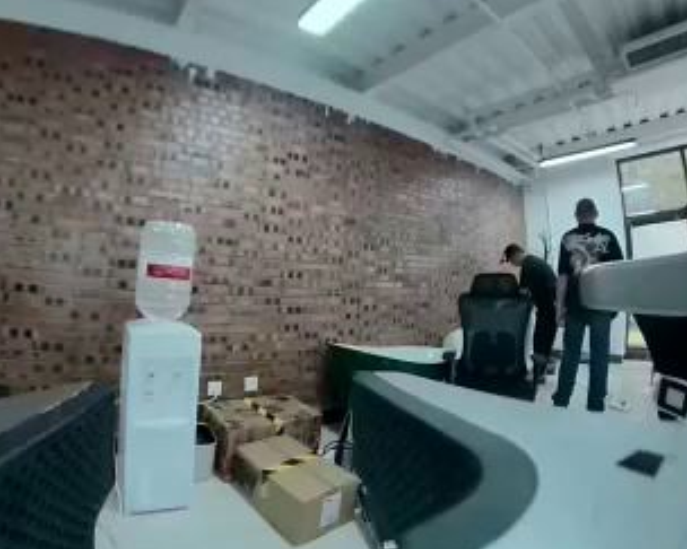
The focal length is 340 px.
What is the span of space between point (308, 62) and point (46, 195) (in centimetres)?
225.8

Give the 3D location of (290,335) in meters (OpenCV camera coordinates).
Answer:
(-0.350, 0.423, 2.350)

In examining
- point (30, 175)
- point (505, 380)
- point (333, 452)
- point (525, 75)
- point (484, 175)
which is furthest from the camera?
point (484, 175)

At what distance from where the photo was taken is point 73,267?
55.10 inches

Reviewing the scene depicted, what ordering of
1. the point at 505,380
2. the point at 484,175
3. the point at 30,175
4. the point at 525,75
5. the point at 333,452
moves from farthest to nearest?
the point at 484,175, the point at 525,75, the point at 505,380, the point at 333,452, the point at 30,175

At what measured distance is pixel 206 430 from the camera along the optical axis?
1.783 metres

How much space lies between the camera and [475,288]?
260.5 cm

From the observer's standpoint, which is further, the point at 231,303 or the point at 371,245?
the point at 371,245

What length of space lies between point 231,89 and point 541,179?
16.041 feet

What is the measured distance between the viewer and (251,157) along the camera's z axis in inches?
82.22

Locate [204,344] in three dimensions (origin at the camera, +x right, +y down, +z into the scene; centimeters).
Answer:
(-80.4, 44.3, 193.2)

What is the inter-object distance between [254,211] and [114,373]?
1.301 metres

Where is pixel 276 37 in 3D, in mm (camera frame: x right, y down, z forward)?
(-418, -1796, 2178)

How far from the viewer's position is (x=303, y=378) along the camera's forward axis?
244.3cm

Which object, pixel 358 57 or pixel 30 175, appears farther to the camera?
pixel 358 57

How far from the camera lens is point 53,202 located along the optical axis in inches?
51.05

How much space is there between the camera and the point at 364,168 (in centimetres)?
280.1

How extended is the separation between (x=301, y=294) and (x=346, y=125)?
1424 mm

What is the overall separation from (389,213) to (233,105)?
161.6 cm

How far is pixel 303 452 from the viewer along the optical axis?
166.0cm

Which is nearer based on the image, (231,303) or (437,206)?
(231,303)

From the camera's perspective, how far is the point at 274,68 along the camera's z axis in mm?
2181

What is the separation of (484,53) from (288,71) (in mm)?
1663
